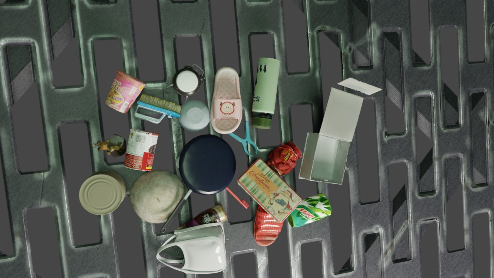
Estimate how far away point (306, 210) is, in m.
1.198
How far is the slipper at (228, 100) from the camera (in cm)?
116.7
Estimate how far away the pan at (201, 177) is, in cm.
113.1
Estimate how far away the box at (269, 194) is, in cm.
118.5
